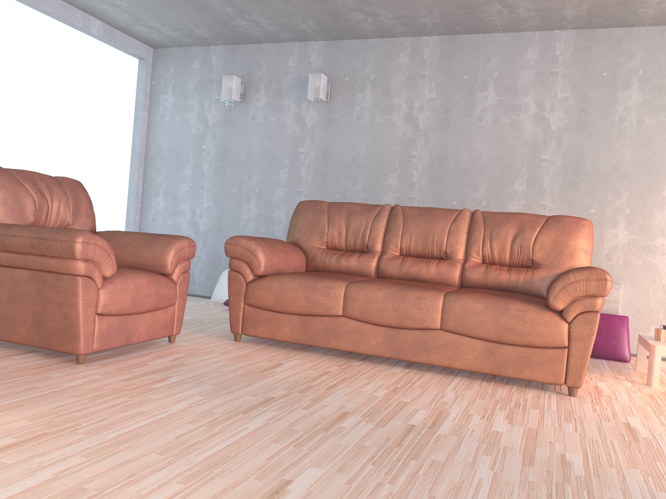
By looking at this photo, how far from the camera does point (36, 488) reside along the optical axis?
1431mm

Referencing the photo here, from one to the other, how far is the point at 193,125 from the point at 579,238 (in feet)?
12.5

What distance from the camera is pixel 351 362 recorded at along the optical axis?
3227 millimetres

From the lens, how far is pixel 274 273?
362 centimetres

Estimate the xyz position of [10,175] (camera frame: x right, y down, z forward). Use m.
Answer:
(-1.71, -0.40, 3.06)

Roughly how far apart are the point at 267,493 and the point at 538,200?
12.1 feet

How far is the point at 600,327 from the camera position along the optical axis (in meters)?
4.11

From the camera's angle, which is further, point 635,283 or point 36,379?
point 635,283

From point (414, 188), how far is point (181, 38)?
2672mm

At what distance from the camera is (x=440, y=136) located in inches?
191

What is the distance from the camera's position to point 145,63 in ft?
19.1

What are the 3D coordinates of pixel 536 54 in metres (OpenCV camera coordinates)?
(1.62, -1.55, 4.59)

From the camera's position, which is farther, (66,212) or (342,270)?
(342,270)

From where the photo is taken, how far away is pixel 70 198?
3354mm

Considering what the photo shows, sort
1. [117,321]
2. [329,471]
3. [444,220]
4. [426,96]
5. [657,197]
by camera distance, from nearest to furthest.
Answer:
[329,471], [117,321], [444,220], [657,197], [426,96]

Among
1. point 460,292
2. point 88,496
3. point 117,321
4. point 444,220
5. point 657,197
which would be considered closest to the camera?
point 88,496

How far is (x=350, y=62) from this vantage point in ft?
16.9

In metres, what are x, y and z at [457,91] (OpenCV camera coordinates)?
(1.04, -1.32, 4.81)

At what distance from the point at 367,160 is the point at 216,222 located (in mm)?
1620

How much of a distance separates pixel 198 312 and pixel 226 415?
2.63 metres

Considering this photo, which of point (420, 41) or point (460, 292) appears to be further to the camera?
point (420, 41)

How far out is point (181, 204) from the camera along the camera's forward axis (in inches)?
227

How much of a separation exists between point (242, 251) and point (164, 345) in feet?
2.35
